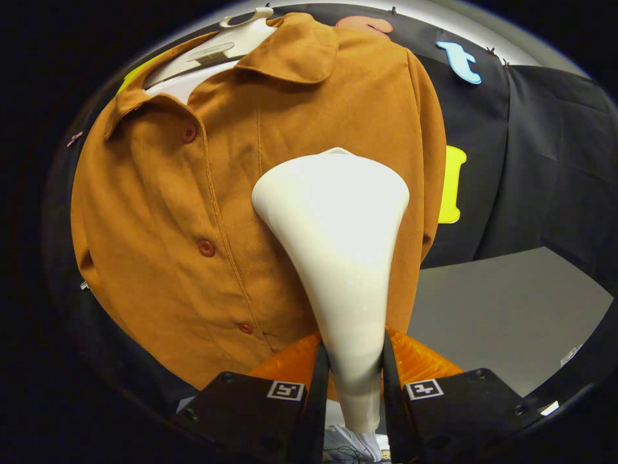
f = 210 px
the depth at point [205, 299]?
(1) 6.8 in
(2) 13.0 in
1
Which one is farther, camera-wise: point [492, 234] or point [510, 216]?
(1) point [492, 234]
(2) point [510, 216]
1
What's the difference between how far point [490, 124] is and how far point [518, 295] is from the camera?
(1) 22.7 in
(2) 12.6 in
2
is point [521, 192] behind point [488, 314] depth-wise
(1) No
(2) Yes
2
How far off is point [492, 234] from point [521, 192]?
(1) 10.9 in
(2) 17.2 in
1
